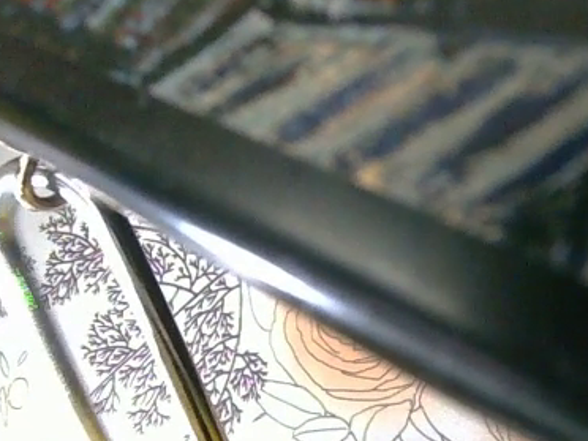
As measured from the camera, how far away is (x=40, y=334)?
151 mm

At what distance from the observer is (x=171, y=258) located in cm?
13.9

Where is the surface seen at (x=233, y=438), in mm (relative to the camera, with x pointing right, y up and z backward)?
(-12, -42, -117)

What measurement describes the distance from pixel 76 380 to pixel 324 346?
6.2 centimetres

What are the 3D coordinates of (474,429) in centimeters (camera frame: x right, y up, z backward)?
(2.9, -3.4, -9.6)

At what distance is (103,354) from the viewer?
13.9cm

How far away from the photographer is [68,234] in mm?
157

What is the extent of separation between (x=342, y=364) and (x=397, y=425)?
0.60 inches

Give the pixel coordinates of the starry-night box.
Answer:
(463, 89)

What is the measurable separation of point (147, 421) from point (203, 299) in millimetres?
28

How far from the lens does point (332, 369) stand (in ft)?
0.37

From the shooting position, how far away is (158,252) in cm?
14.1

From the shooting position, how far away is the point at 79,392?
0.14m

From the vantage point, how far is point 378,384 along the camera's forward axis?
0.349 feet
